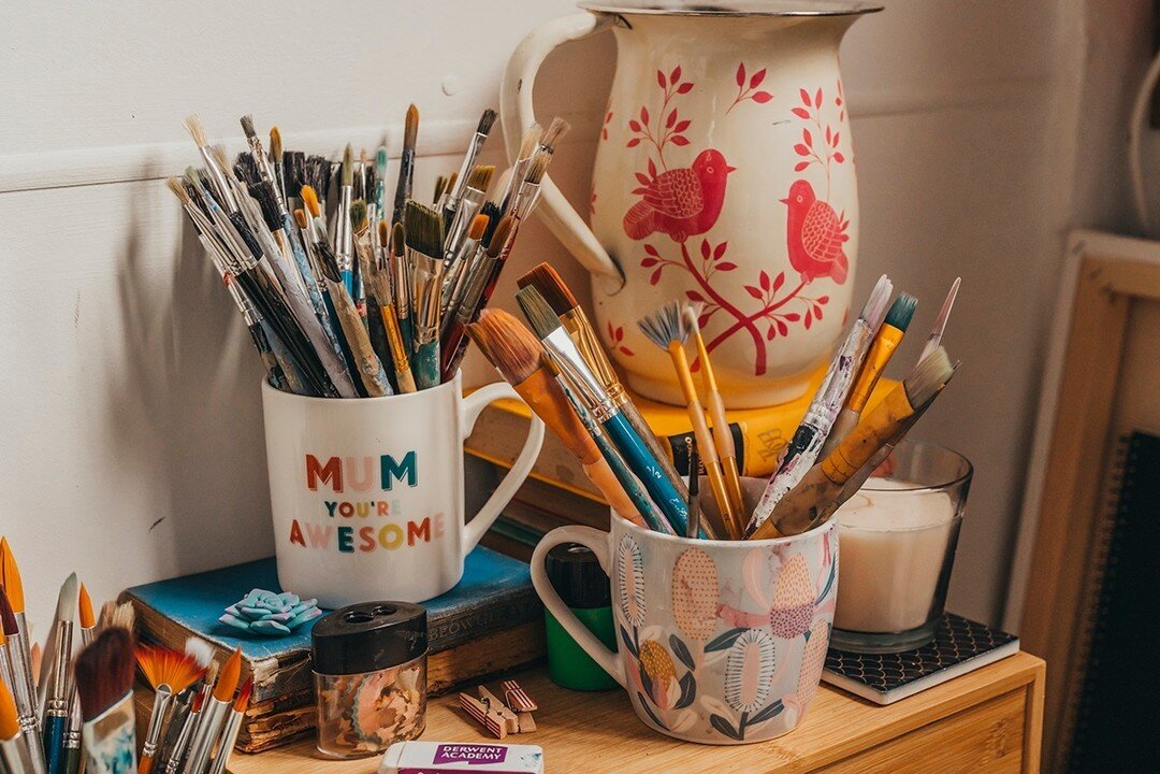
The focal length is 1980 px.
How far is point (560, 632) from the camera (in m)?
0.836
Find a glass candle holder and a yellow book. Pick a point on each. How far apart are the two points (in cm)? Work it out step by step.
Glass candle holder: at (898, 550), depth ≈ 84.2 cm
Yellow book: at (664, 421), depth ≈ 89.0 cm
Gap in the image plane ≈ 11.1 cm
Depth gap = 89.0 - 84.2 = 4.8 cm
Total distance = sqrt(gap in the image plane^2 + depth gap^2) = sqrt(11.1^2 + 4.8^2) = 12.1 cm
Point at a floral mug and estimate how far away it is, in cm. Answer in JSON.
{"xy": [710, 627], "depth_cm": 76.4}
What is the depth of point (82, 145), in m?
0.803
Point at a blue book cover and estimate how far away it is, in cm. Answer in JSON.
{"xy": [289, 655], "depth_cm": 77.6}
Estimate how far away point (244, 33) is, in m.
0.838
